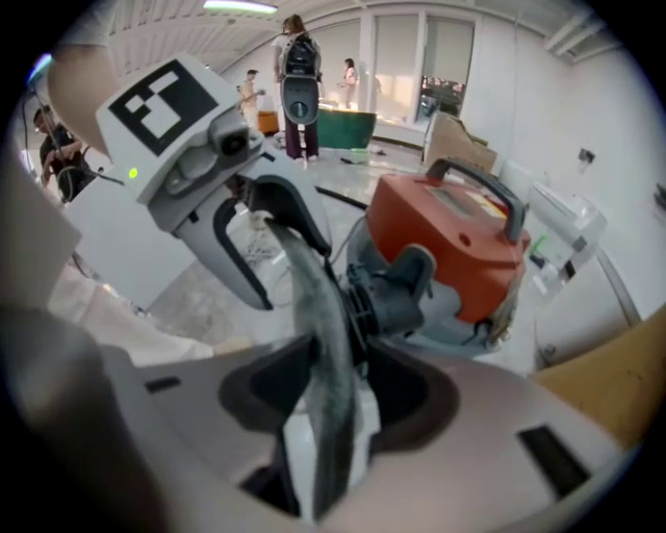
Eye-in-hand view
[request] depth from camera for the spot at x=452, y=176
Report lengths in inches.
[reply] 57.5 in
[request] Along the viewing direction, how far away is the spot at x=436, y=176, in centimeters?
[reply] 17.9 cm
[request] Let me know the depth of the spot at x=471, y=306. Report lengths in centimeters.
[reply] 11.7 cm
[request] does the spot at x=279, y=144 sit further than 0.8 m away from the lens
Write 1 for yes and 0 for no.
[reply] 1
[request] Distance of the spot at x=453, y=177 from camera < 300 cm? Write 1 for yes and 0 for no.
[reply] 1
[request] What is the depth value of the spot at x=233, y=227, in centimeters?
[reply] 81.9 cm
